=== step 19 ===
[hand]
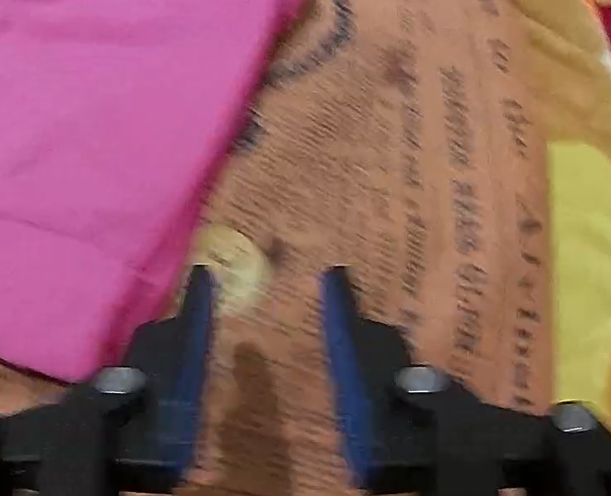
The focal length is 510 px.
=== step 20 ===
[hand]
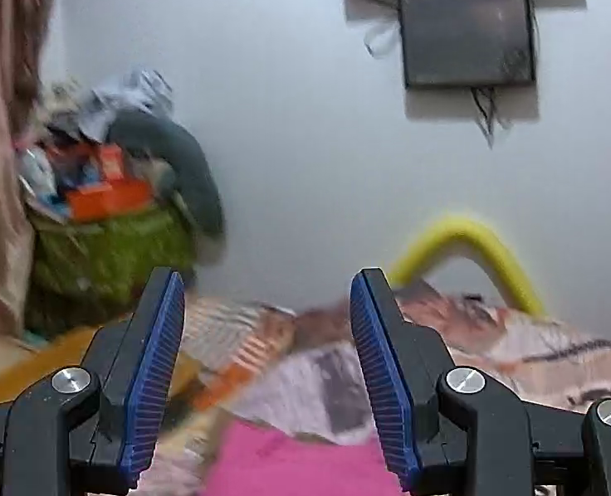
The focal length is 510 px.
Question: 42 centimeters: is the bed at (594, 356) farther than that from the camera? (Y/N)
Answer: Y

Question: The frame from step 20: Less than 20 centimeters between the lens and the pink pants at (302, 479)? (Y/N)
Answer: N

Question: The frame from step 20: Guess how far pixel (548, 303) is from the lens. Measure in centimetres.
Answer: 154.5

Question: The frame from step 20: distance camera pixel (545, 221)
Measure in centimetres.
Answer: 146.9

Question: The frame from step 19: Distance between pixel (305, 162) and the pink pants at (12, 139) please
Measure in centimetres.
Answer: 13.3

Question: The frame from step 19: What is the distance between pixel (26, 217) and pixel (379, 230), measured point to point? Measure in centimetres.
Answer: 14.2

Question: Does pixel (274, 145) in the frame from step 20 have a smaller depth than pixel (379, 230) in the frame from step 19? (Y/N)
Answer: N

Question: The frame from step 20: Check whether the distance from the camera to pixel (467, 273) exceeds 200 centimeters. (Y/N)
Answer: N

